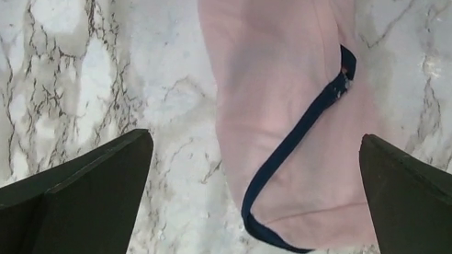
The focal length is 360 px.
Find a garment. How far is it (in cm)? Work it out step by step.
Location: (296, 112)
Edge pixels: (217, 86), (359, 58)
Size in the image = sqrt((359 - 217)^2 + (86 - 58)^2) = 145 px
Real size ≈ 9.1 cm
Depth = focal length * real size / size in the image = 360 * 9.1 / 145 = 22.6 cm
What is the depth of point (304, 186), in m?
0.22
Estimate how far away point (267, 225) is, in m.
0.22
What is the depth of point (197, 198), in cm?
24.2
